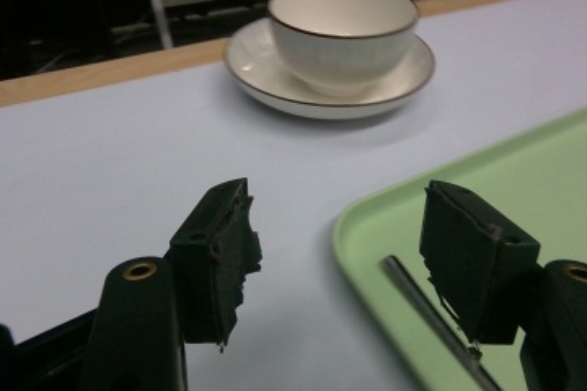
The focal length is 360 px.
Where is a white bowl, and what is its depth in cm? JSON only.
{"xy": [341, 38], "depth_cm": 23.4}
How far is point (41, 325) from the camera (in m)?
0.170
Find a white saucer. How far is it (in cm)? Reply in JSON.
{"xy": [258, 56], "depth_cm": 33.5}
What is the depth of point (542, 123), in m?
0.297
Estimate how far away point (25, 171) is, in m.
0.243
